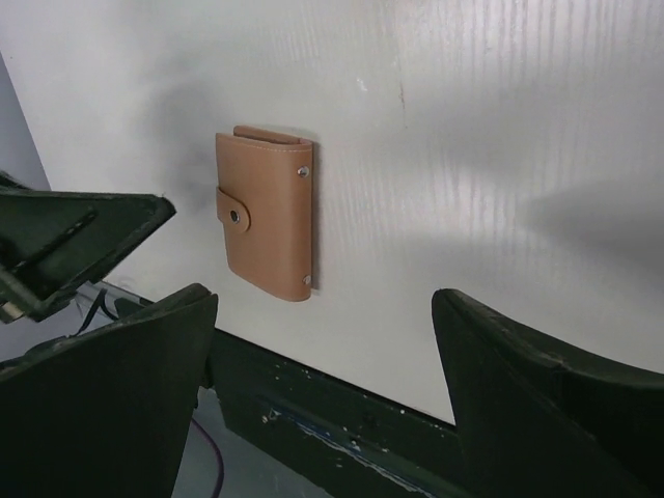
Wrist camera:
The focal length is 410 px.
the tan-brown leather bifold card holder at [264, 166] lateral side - left
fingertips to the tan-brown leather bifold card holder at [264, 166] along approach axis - 109 mm
